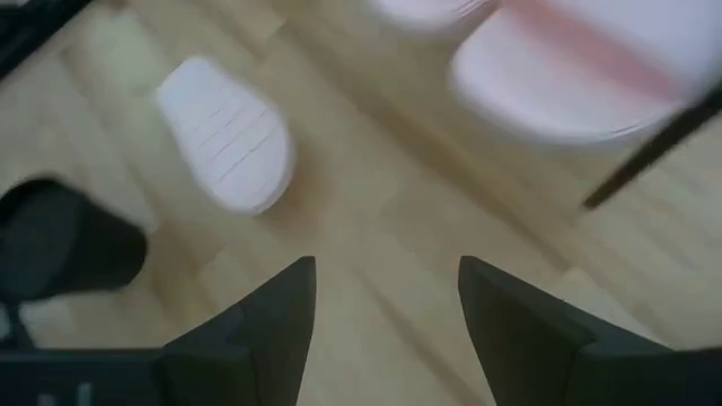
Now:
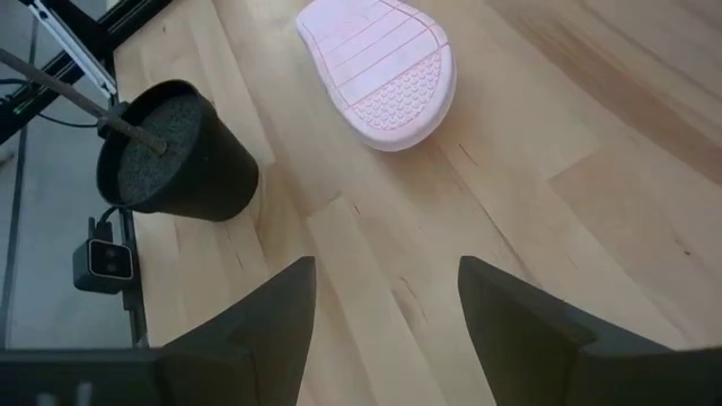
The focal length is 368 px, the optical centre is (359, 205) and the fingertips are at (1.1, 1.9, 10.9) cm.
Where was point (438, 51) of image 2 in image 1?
[276, 131]
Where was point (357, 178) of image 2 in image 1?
[235, 232]
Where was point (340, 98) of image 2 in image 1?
[206, 174]
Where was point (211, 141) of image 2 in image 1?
[96, 220]
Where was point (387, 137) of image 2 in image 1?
[248, 204]
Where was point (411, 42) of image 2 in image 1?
[255, 124]
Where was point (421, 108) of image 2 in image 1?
[268, 179]
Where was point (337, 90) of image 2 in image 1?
[204, 168]
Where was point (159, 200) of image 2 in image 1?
[58, 280]
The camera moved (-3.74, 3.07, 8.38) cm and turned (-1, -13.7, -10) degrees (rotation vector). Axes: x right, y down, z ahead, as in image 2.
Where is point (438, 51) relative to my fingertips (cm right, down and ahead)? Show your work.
In image 1: (276, 131)
Lens distortion: small
Corrected for the turn = (276, 131) rotated by (1, 13.7, 10) degrees = (379, 120)
Shift in y = 120 - 51 = 69 px
Pixels from centre = 120 - 205 = -85 px
Depth = (focal length × move down - pixels from centre × move ahead) / shift = (368 × 3.07 - (-85) × 8.38) / 69 = (1129.76 - (-712.3)) / 69 = 1842.06 / 69 = 26.7 cm
Right of the camera = (x - centre x) × depth / focal length = (438 - 359) × 26.7 / 368 = 5.7 cm
Down from the camera = (y - centre y) × depth / focal length = (51 - 205) × 26.7 / 368 = -11.2 cm
Offset = (right, down, depth) - fingertips = (5.7, -11.2, 26.7) - (1.1, 1.9, 10.9) = (4.6, -13.1, 15.8) cm
If I closed now, would that point be between the fingertips? no
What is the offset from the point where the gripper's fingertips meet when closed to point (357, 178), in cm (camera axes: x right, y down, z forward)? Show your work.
In image 1: (235, 232)
Lens distortion: small
Corrected for the turn = (235, 232) rotated by (1, 13.7, 10) degrees = (325, 211)
Shift in y = 211 - 178 = 33 px
Pixels from centre = 211 - 205 = 6 px
Depth = (focal length × move down - pixels from centre × move ahead) / shift = (368 × 3.07 - 6 × 8.38) / 33 = (1129.76 - 50.28) / 33 = 1079.48 / 33 = 32.7 cm
Right of the camera = (x - centre x) × depth / focal length = (357 - 359) × 32.7 / 368 = -0.2 cm
Down from the camera = (y - centre y) × depth / focal length = (178 - 205) × 32.7 / 368 = -2.4 cm
Offset = (right, down, depth) - fingertips = (-0.2, -2.4, 32.7) - (1.1, 1.9, 10.9) = (-1.3, -4.3, 21.8) cm
If I closed now, would that point be between the fingertips? no
